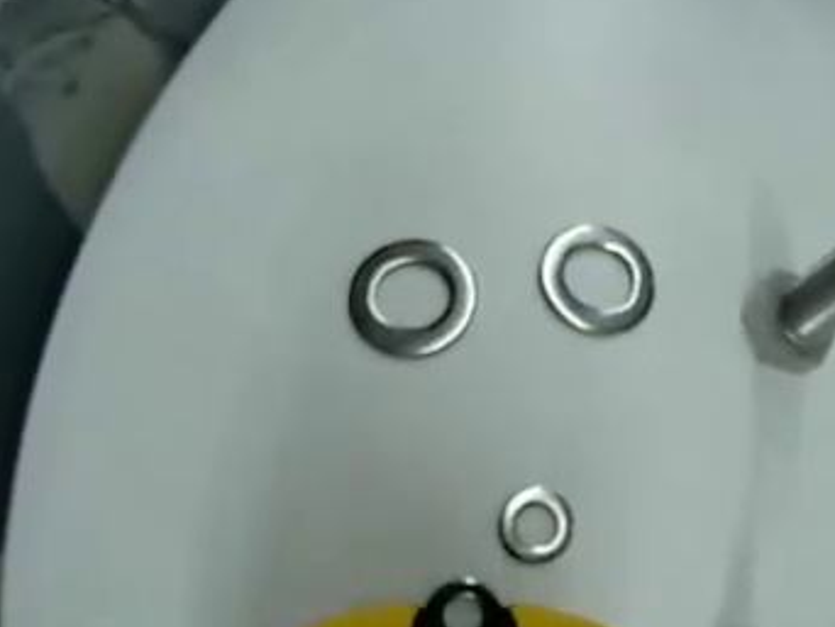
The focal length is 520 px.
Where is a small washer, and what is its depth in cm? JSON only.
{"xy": [413, 252], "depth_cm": 14.9}
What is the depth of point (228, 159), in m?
0.163
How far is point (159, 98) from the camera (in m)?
0.176
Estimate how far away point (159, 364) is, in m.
0.142
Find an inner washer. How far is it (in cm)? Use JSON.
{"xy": [538, 496], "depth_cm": 13.0}
